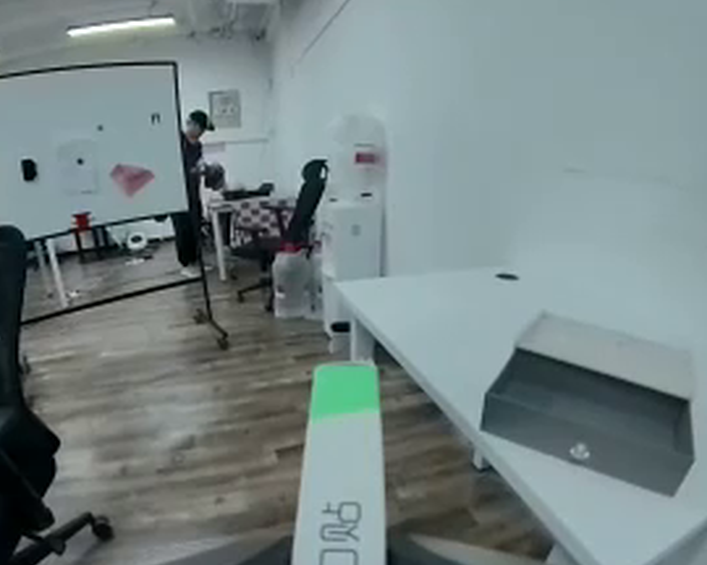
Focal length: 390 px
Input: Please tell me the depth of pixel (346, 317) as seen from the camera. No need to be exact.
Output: That's 84 inches.
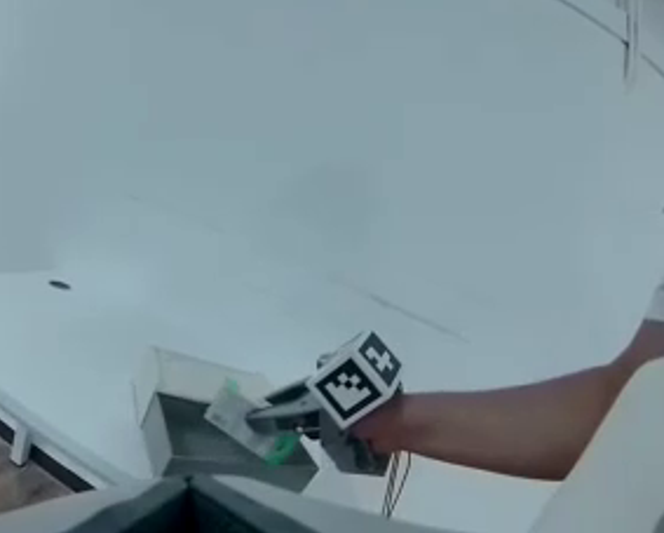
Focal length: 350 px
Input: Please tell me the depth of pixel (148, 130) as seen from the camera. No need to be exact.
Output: That's 35 inches.
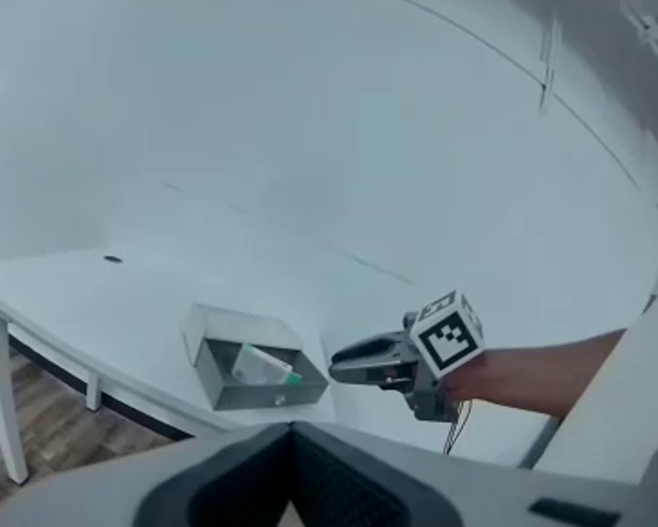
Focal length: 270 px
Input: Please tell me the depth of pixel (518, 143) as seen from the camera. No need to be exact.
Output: That's 39 inches.
